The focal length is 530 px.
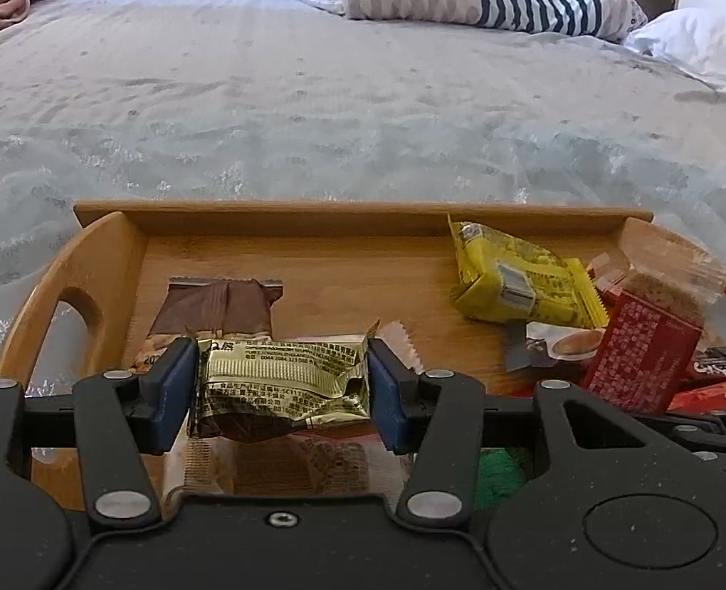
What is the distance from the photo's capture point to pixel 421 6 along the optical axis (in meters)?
0.982

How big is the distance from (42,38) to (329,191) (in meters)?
0.674

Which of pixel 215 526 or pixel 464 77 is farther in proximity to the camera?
pixel 464 77

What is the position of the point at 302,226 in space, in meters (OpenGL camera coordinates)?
(-0.033, 0.037, -0.287)

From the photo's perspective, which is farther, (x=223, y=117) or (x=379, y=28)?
(x=379, y=28)

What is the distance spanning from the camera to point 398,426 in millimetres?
106

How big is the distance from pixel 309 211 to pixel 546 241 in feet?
0.491

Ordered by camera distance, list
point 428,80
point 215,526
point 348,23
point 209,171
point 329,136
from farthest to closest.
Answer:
point 348,23, point 428,80, point 329,136, point 209,171, point 215,526

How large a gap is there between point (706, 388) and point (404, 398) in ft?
0.530

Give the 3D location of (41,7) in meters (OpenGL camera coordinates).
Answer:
(-0.730, 0.653, -0.928)

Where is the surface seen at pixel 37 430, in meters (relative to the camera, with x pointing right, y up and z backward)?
(-0.061, -0.029, -0.087)

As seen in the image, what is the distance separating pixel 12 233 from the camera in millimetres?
242

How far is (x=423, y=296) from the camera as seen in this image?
265 mm

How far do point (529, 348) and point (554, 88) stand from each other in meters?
0.601

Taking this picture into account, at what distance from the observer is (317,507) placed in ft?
0.216

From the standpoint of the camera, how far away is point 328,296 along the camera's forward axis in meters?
0.257

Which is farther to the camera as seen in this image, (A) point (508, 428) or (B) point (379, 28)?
(B) point (379, 28)

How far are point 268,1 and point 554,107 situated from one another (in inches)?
29.22

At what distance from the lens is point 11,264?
227 millimetres

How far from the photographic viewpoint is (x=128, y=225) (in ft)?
0.849

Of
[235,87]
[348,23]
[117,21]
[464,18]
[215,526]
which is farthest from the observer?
[464,18]

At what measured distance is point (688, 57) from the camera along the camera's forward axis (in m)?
1.001

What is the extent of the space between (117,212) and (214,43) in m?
0.529
